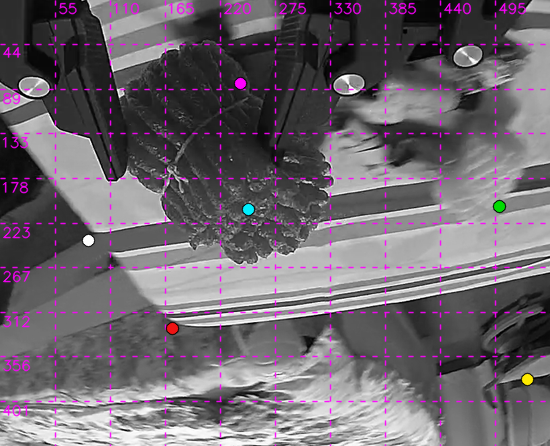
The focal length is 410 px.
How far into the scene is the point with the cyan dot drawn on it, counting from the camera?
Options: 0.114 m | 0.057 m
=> 0.114 m
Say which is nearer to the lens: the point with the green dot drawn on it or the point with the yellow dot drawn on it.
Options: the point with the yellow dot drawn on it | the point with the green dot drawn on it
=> the point with the green dot drawn on it
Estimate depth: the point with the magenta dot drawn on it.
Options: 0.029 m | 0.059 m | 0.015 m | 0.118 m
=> 0.118 m
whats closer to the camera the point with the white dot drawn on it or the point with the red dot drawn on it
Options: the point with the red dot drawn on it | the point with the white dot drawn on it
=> the point with the red dot drawn on it
